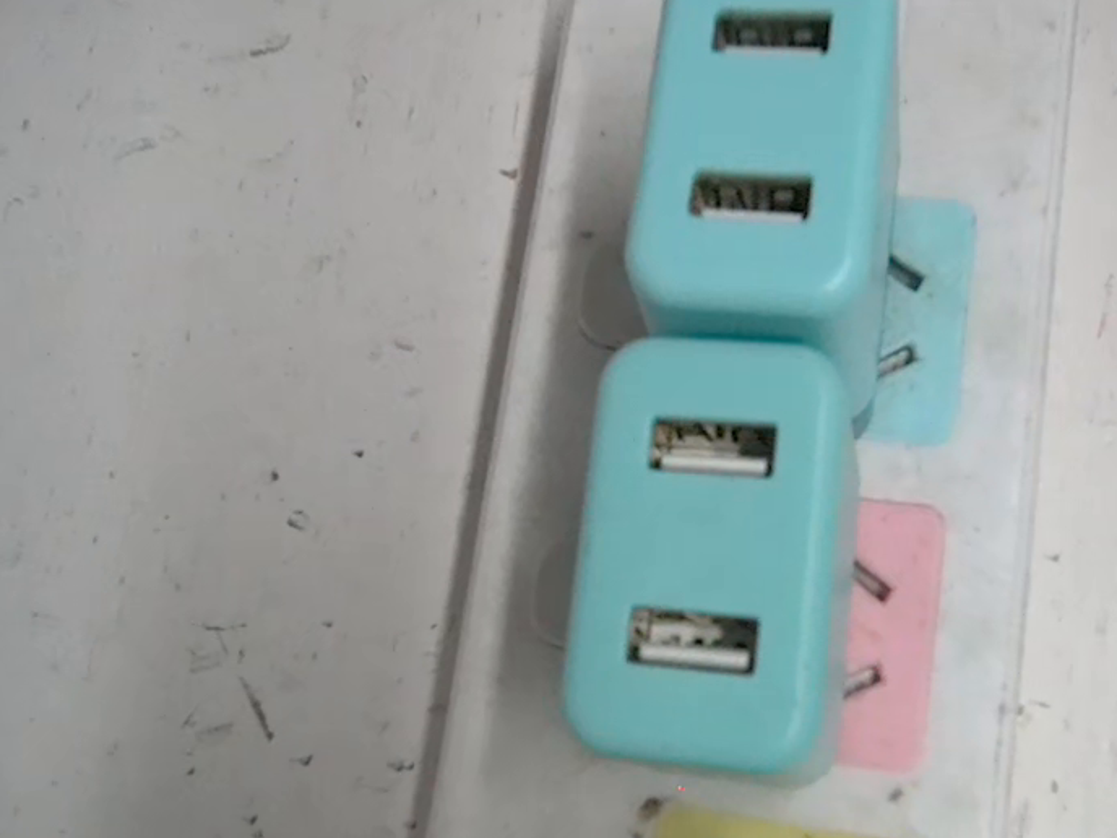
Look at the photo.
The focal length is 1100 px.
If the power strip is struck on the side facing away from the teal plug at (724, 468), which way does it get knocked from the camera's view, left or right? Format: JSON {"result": "right"}
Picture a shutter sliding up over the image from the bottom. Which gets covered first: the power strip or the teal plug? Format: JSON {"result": "the power strip"}
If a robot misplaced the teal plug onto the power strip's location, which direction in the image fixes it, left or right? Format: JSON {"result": "right"}
